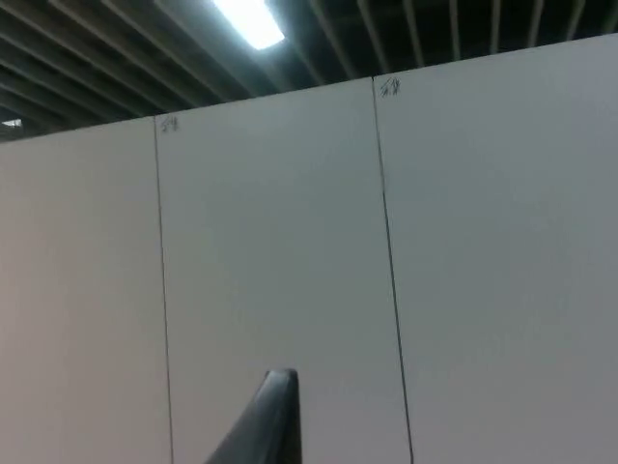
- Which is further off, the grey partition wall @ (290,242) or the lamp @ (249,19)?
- the lamp
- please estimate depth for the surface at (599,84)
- about 76.7 cm
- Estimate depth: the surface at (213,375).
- about 92.1 cm
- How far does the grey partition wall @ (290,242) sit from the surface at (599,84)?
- about 46.3 cm
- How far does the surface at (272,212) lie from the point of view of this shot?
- about 88.4 cm
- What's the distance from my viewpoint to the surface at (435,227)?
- about 82.0 cm
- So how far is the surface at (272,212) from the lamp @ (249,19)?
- about 334.4 cm
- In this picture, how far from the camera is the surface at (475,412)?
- about 81.9 cm
